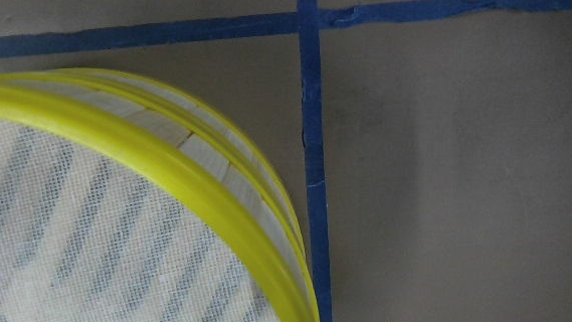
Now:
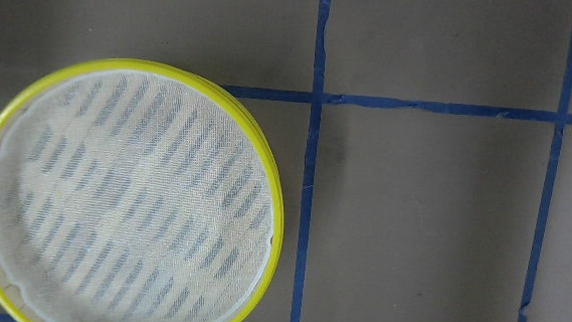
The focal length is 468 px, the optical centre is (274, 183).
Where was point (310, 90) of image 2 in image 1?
[292, 7]
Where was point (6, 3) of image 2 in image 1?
out of view
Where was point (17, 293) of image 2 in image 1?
out of view
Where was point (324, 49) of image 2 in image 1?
out of view
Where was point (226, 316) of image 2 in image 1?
out of view
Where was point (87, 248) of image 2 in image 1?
out of view
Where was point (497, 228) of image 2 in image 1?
out of view
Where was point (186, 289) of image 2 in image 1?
out of view
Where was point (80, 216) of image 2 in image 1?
out of view
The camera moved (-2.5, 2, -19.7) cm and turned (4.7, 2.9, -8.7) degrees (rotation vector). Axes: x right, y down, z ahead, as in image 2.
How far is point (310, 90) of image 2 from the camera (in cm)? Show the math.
Match in image 1: (292, 7)
Lens distortion: small
With the camera's turn undone = (292, 7) rotated by (-4.7, -2.9, 8.7) degrees = (291, 53)
Parallax in y = 53 - 90 = -37 px
Pixels from centre = 53 - 183 = -130 px
Depth = (focal length * move down - pixels from centre * move ahead) / parallax = (468 * 2 - (-130) * (-19.7)) / (-37) = (936 - 2561) / (-37) = -1625 / (-37) = 43.9 cm
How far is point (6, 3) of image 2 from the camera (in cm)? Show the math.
Match in image 1: out of view, so can't triangulate
Estimated depth ≈ 41.0 cm
